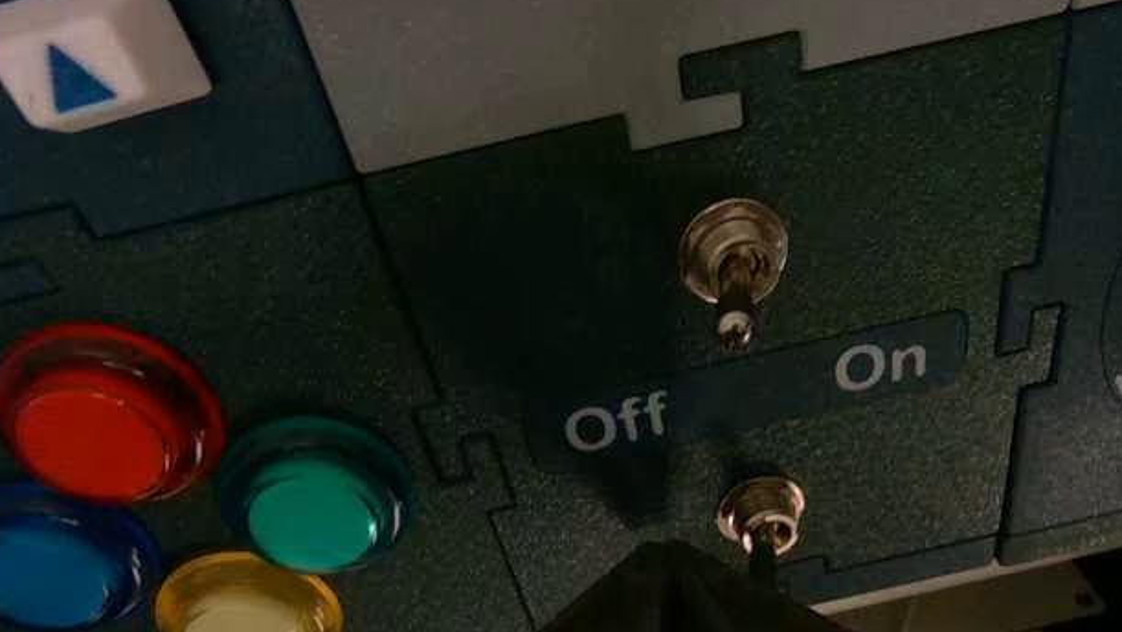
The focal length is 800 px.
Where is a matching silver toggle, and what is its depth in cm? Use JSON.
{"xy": [735, 254], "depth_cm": 11.7}
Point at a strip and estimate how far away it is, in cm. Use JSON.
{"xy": [748, 390], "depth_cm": 13.8}
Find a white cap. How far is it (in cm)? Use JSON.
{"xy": [96, 57], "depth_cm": 8.7}
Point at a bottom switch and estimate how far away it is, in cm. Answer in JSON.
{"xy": [762, 513], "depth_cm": 14.7}
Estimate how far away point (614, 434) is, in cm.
14.0
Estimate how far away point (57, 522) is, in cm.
13.0
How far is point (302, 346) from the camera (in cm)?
12.2
